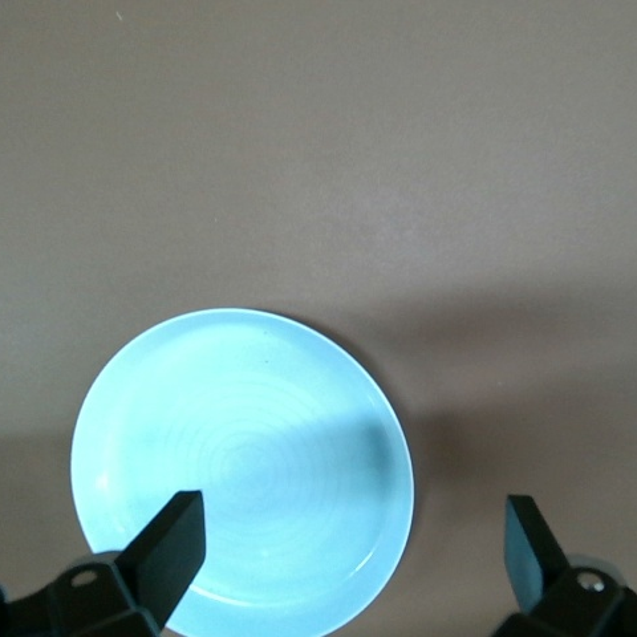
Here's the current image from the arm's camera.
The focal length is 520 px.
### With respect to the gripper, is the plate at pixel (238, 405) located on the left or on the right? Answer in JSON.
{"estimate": "left"}

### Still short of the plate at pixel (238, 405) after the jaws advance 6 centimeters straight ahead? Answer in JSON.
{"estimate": true}

